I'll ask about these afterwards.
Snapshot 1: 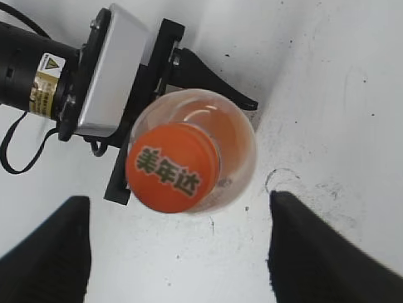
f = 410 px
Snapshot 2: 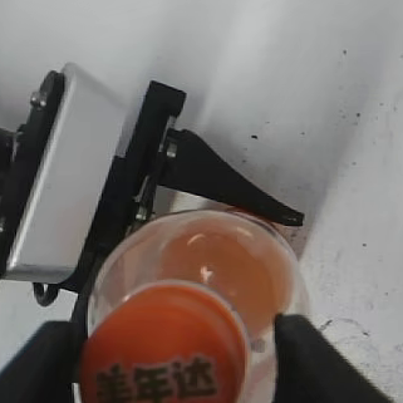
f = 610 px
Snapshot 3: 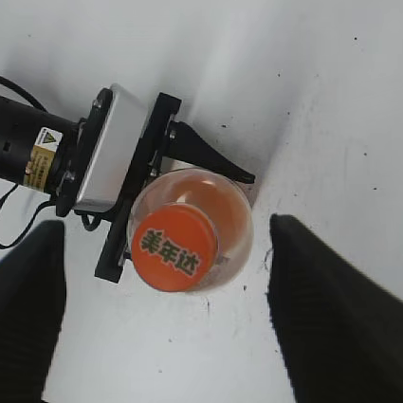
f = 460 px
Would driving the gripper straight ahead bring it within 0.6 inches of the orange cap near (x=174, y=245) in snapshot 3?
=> No
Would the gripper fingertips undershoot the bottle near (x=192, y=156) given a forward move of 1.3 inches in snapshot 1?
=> No
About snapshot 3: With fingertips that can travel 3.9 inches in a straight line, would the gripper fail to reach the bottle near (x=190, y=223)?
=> No
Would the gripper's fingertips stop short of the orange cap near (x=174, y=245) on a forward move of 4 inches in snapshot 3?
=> No
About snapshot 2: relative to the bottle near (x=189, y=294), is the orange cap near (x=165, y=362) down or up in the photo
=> Down
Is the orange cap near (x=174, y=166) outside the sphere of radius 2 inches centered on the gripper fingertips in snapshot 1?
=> No
